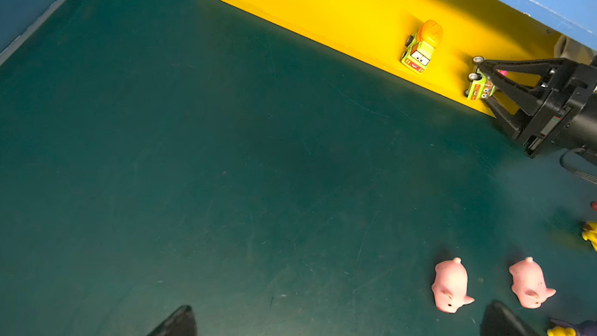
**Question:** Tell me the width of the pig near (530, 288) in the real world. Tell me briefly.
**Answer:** It measures about 3.4 centimetres.

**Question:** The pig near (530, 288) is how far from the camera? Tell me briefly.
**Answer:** Maybe 30.2 centimetres.

